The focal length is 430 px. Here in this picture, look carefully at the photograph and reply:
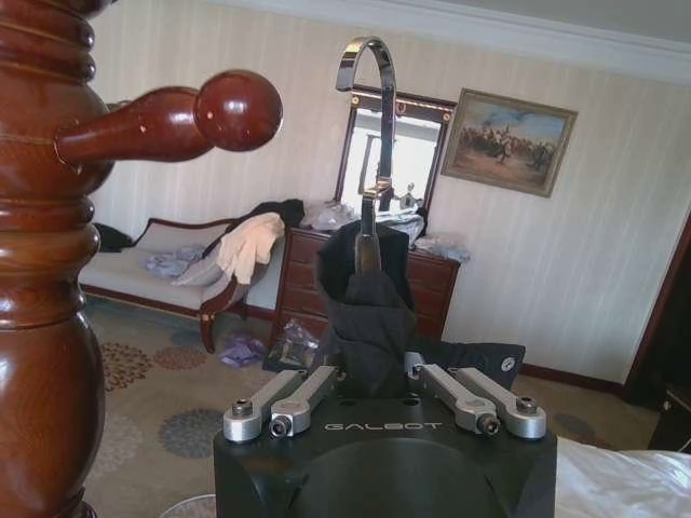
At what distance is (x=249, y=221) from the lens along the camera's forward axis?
2678 millimetres

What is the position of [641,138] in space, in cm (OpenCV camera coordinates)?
(207.7, -88.6, 297.9)

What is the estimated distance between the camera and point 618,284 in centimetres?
321.2

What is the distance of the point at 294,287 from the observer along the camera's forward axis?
294.4 centimetres

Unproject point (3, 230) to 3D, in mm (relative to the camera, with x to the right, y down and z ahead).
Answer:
(-170, -17, 209)

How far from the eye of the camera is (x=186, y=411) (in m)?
2.180

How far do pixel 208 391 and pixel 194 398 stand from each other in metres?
0.103

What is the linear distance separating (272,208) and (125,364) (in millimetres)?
1297

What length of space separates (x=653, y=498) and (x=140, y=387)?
7.484 feet

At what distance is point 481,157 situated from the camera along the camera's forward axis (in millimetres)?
3100

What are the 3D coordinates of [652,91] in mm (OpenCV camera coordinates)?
(2103, -1194, 2911)

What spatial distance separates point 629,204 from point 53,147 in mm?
3643

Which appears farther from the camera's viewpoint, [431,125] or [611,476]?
[431,125]

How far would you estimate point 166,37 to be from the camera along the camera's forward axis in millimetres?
3145

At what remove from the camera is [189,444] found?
6.403 feet

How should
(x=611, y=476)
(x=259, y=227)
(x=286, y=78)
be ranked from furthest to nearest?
(x=286, y=78)
(x=259, y=227)
(x=611, y=476)

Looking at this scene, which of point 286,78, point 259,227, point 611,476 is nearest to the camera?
point 611,476

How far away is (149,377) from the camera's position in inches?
94.52

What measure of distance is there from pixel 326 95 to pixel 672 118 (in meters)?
2.427

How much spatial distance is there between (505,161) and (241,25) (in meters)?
2.167

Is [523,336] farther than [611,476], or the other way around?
[523,336]

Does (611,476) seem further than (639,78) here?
No

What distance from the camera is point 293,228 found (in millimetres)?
2847
